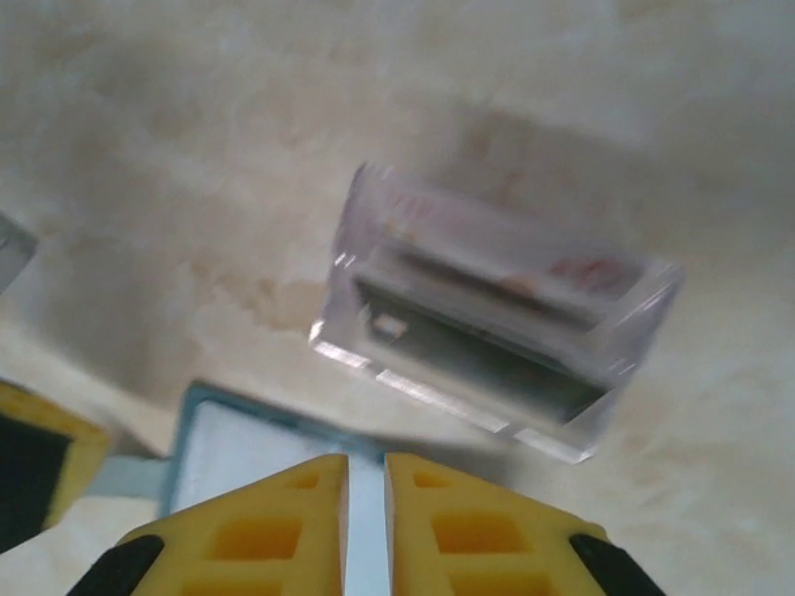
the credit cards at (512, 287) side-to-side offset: right 5.3 cm
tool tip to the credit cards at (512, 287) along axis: 9.9 cm
